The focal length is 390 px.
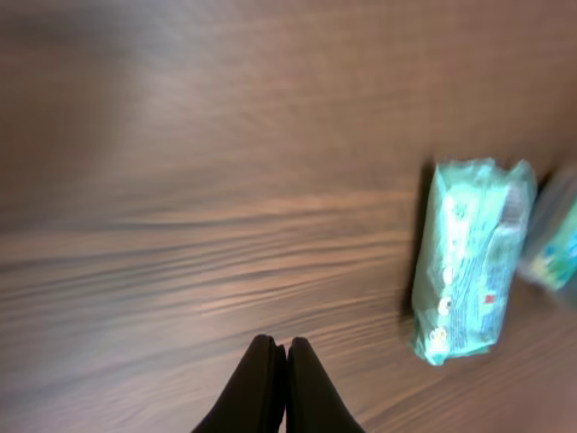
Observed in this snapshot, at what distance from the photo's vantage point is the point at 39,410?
0.578 feet

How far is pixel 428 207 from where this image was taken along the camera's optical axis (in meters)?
0.228

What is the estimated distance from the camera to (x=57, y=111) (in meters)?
0.144

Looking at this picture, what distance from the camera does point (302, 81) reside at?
0.181 metres

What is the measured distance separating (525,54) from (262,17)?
16.9 cm

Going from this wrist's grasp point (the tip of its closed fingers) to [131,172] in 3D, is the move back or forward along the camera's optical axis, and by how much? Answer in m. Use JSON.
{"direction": "forward", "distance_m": 0.067}

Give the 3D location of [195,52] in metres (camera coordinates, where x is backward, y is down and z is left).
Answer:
(-0.158, -0.067, 0.038)

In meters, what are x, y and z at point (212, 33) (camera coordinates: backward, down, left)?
(-0.158, -0.075, 0.031)

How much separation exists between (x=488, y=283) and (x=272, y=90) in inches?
7.07

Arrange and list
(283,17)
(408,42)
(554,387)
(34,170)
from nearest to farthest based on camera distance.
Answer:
(34,170) → (283,17) → (408,42) → (554,387)

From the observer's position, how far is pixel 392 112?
0.207 m

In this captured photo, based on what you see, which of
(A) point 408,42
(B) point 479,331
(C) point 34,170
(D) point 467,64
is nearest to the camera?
(C) point 34,170

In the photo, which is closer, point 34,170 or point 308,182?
point 34,170

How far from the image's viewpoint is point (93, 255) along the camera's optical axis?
165 mm

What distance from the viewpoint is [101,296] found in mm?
172

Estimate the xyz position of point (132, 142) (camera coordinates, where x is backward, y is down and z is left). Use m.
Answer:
(-0.158, -0.030, 0.064)

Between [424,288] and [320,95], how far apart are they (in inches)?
5.15

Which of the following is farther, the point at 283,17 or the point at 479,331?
the point at 479,331

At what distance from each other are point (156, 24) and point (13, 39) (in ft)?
0.161

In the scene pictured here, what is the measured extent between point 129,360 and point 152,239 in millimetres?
63

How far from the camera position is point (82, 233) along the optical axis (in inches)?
6.33

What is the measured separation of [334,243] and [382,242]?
0.033 metres

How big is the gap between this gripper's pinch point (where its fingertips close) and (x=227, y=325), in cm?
11.6

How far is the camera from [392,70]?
199mm

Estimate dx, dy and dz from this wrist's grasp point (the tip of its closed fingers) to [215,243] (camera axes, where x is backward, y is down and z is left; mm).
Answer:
(-93, -21, 32)

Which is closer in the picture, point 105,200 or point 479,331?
point 105,200

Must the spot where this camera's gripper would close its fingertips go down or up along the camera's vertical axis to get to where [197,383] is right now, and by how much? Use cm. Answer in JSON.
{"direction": "down", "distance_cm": 5.6}
